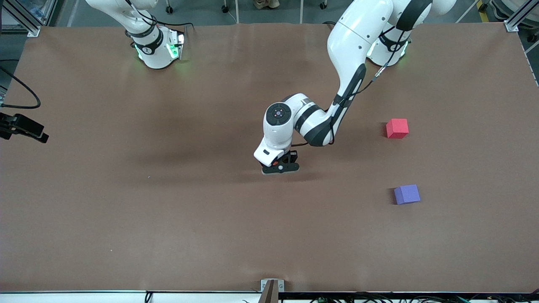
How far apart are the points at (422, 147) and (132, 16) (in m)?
1.253
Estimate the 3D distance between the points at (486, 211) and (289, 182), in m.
0.744
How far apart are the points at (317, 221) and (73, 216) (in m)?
0.926
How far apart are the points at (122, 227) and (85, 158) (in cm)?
34.4
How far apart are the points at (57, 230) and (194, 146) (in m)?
0.588
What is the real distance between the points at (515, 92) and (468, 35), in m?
0.344
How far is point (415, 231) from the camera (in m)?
1.024
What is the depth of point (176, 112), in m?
1.214
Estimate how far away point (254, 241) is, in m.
1.015
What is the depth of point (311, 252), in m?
0.997
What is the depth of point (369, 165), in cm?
111.3
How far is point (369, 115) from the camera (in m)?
1.187
